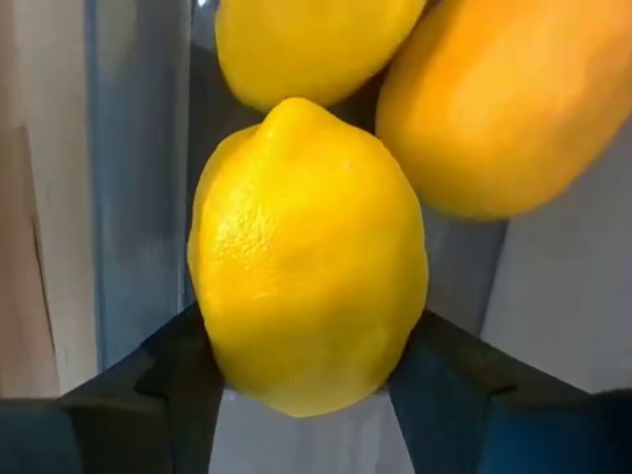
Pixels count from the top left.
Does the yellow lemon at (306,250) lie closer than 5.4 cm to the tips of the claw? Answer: yes
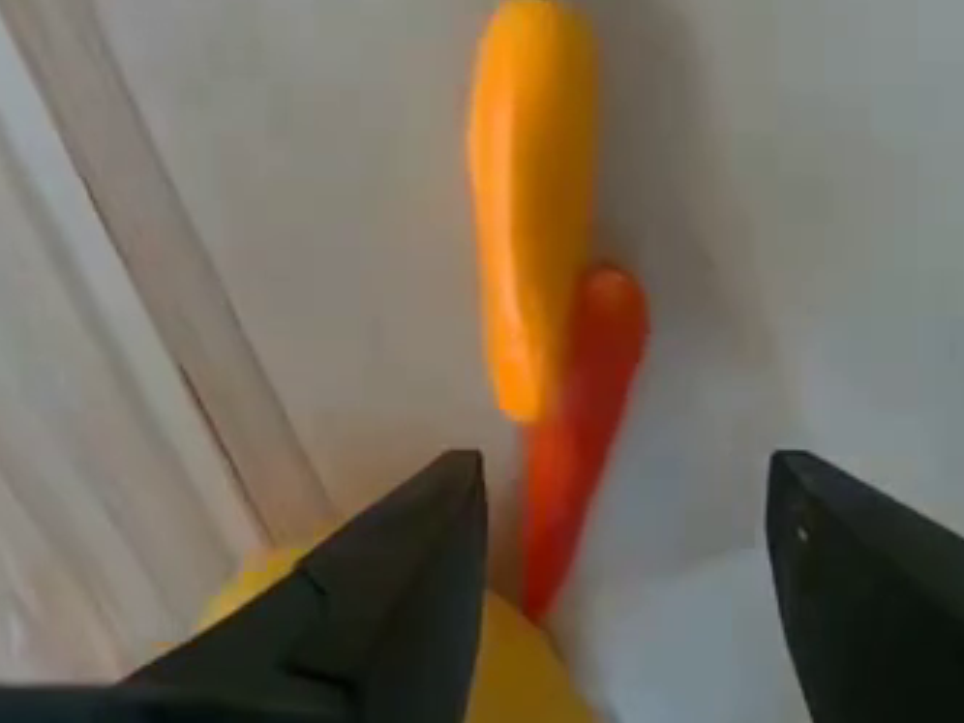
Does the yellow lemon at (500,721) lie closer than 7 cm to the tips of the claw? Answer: yes
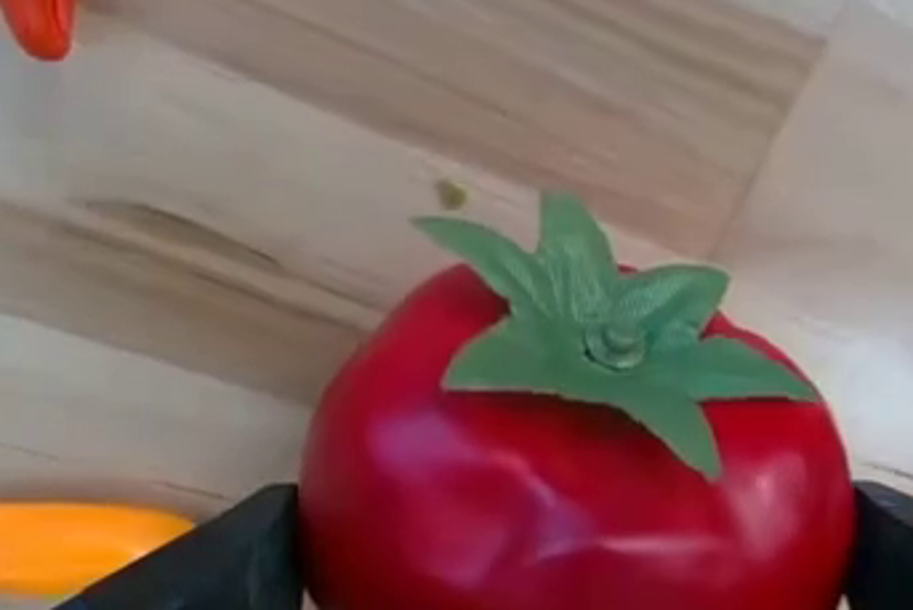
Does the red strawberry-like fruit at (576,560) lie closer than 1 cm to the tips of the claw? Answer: no
